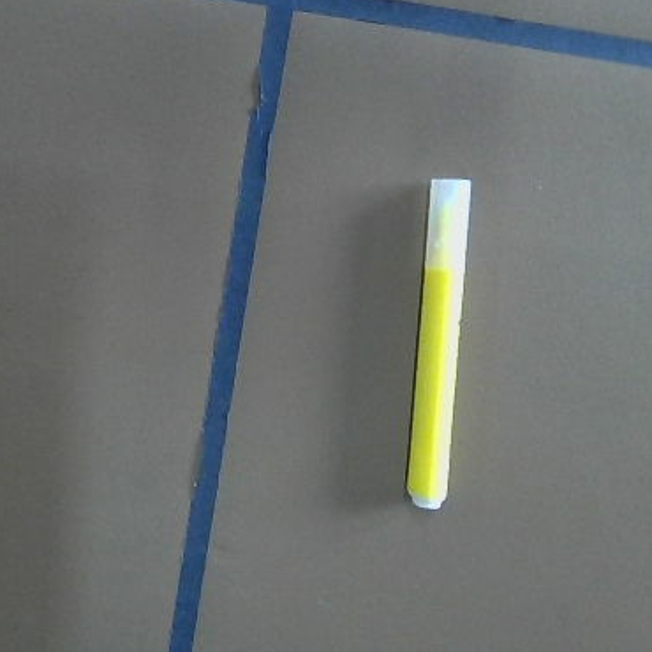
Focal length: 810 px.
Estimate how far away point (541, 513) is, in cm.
35.1
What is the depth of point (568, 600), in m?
0.354
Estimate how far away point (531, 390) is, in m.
0.348
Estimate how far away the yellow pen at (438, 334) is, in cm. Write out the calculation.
Actual size ~ 13.6 cm
Edges: (425, 508), (451, 180)
Size in pixels = sqrt((451 - 425)**2 + (508 - 180)**2) = 329 px
Depth = focal length * actual size / size in pixels = 810 * 13.6 / 329 = 33.5 cm
